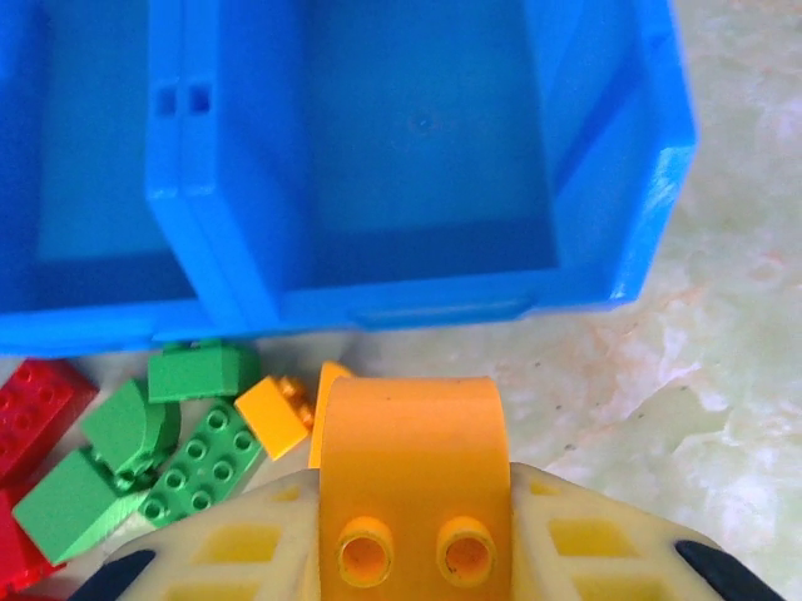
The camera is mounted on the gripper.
How far off is the yellow lego at <273, 407> from whoever took this picture? Tell me briefly.
The yellow lego at <273, 407> sits about 0.214 meters away.
How far off is the blue tray at <232, 168> from whoever took this picture? Tell me briefly.
The blue tray at <232, 168> sits about 0.162 meters away.
How far off is the orange lego at <407, 441> from whoever took this picture? Tell me briefly.
The orange lego at <407, 441> sits about 0.077 meters away.
How far off is the green brick at <207, 369> from whoever took this picture? Tell me briefly.
The green brick at <207, 369> sits about 0.202 meters away.
Quick check: width of the green brick at <207, 369>? Tell me briefly.
Close to 0.023 meters.
Not the length, the width: how wide is the yellow lego at <273, 407>? Tell me briefly.
Close to 0.026 meters.
